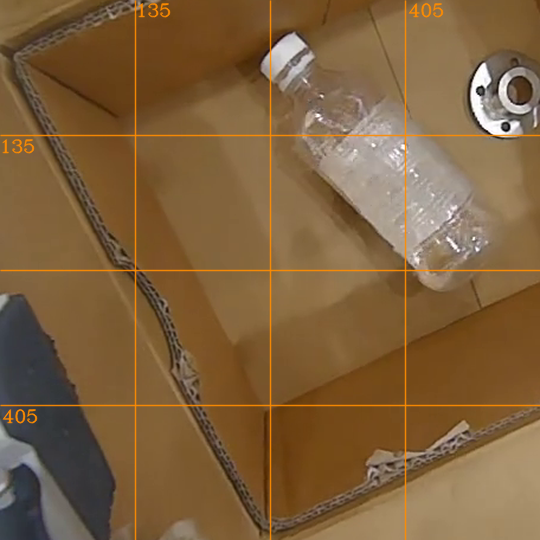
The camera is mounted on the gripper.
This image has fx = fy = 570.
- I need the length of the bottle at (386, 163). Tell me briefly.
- close to 18.7 centimeters
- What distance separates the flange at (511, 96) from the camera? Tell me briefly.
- Close to 38.3 centimeters.
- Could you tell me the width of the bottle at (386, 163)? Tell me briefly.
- Close to 6.5 centimeters.
